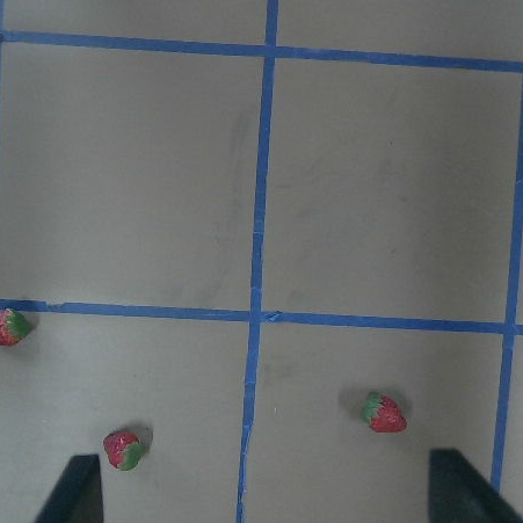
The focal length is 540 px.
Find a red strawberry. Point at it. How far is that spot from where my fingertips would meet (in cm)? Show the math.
Where the fingertips would meet: at (261, 465), depth ~ 16.0 cm
Red strawberry: at (379, 413), depth ~ 46.9 cm
Ahead = object depth - fingertip depth = 46.9 - 16.0 = 30.9 cm
Right of the fingertips ~ 12.6 cm
Down from the fingertips ~ 6.6 cm
Distance = sqrt(ahead**2 + right**2 + down**2) = sqrt(30.9**2 + 12.6**2 + 6.6**2) = 34.0 cm
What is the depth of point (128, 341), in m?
0.489
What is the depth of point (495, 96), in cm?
48.4
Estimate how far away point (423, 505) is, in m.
0.503
